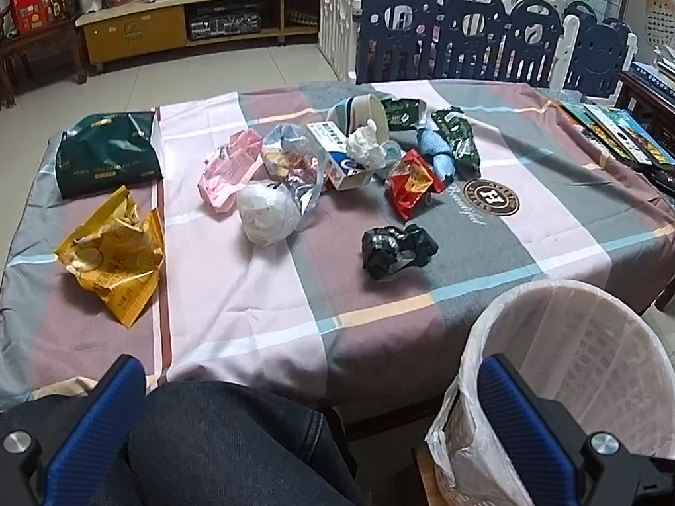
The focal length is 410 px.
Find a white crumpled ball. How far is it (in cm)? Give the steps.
Position in the image: (269, 214)
Opposite edges: (260, 180), (280, 241)
Size in pixels = √((280 - 260)² + (241 - 180)²) = 64 px
Real size ≈ 6.7 cm
Distance from the camera = focal length · real size / size in pixels = 410 · 6.7 / 64 = 42.9 cm
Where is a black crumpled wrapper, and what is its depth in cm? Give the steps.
Position in the image: (396, 249)
Opposite edges: (392, 226), (403, 268)
Size in pixels = √((403 - 392)² + (268 - 226)²) = 43 px
Real size ≈ 4.4 cm
Distance from the camera = focal length · real size / size in pixels = 410 · 4.4 / 43 = 42.0 cm
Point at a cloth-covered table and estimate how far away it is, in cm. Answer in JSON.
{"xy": [261, 309], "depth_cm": 38.5}
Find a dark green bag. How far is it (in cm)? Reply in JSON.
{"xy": [106, 153], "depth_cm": 49.8}
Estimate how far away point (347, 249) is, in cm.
45.0
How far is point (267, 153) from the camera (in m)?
0.508
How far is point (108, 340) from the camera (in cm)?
35.6
